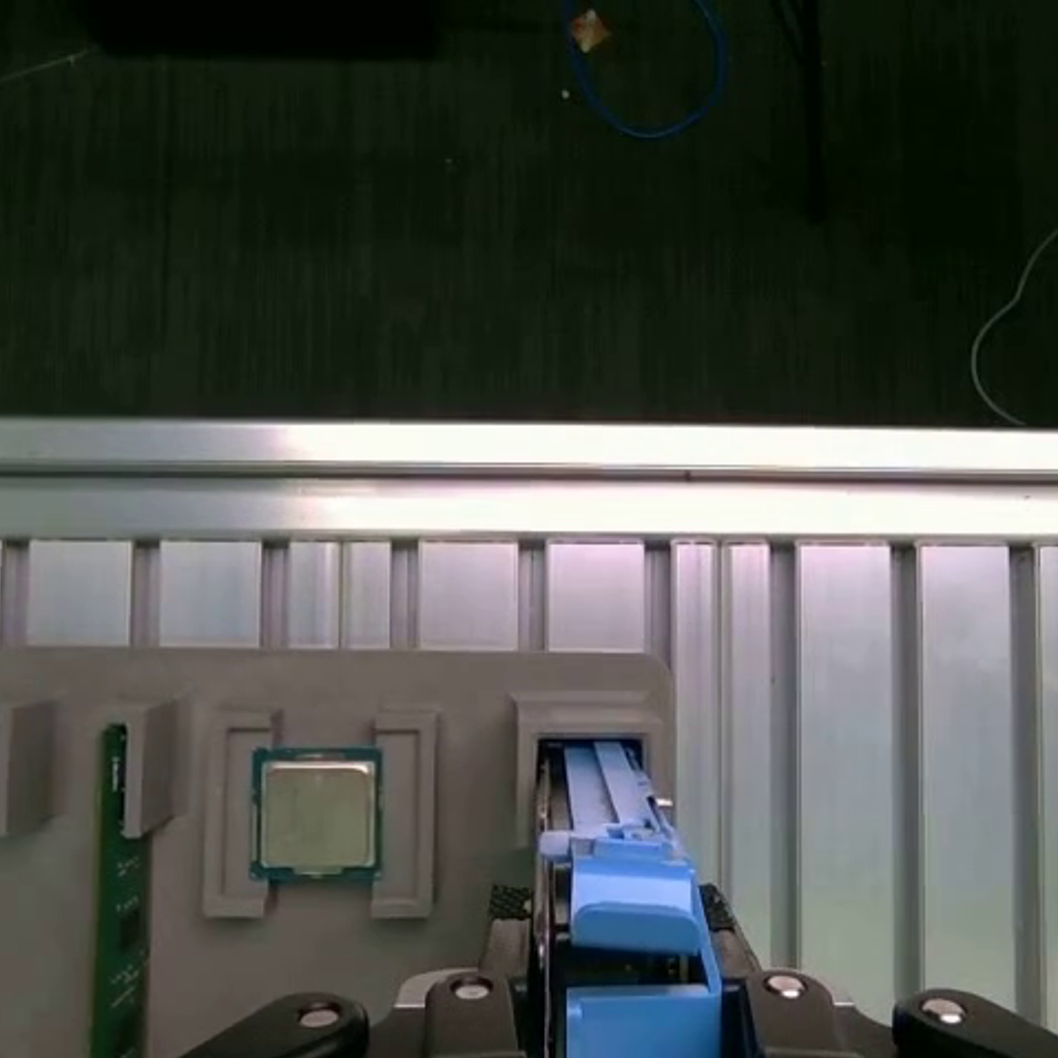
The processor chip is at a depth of twenty-four centimetres.
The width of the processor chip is three centimetres.
